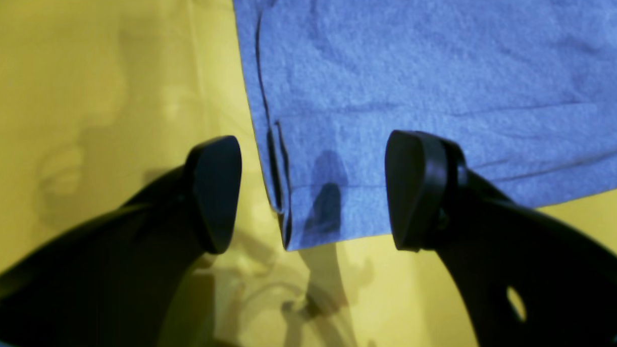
Is pixel (550, 18) more in the foreground than the table at (92, 90)?
no
